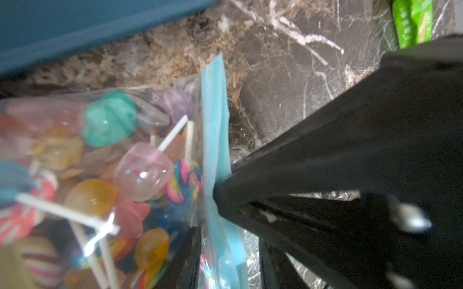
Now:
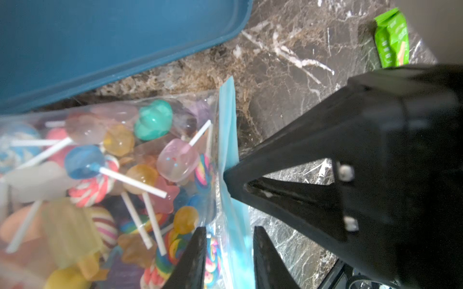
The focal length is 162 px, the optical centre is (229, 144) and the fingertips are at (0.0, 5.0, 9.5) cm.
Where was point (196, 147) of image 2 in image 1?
[168, 153]
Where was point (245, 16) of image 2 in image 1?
out of view
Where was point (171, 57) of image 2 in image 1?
[126, 27]
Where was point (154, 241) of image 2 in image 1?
[108, 281]
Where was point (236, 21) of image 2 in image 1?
out of view
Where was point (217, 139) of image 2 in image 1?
[200, 136]
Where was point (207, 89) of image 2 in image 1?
[184, 73]
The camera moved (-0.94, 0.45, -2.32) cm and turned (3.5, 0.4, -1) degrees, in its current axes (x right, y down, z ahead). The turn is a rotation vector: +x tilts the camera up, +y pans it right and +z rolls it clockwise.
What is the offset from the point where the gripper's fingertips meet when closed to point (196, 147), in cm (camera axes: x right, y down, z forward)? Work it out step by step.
In image 1: (168, 153)
Lens distortion: small
Corrected for the turn = (168, 153) rotated by (-3.5, -0.4, 1) degrees = (166, 162)
Shift in x = 166 - 196 = -30 px
Pixels from centre = 166 - 229 = -63 px
Depth = (focal length × move right - pixels from centre × move ahead) / shift = (162 × (-0.94) - (-63) × (-2.32)) / (-30) = (-152.28 - 146.16) / (-30) = -298.44 / (-30) = 9.9 cm
Right of the camera = (x - centre x) × depth / focal length = (196 - 229) × 9.9 / 162 = -2.0 cm
Down from the camera = (y - centre y) × depth / focal length = (147 - 144) × 9.9 / 162 = 0.2 cm
Offset = (right, down, depth) - fingertips = (-2.0, 0.2, 9.9) - (0.0, 5.0, 9.5) = (-2.0, -4.8, 0.4) cm
Between the fingers? no
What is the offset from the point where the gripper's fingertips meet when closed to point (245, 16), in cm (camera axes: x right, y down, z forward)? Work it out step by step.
In image 1: out of view, so can't triangulate
Estimated depth ≈ 11.2 cm
Right of the camera ≈ 1.2 cm
Down from the camera ≈ -8.3 cm
Offset = (right, down, depth) - fingertips = (1.2, -8.3, 11.2) - (0.0, 5.0, 9.5) = (1.2, -13.3, 1.7) cm
Between the fingers? no
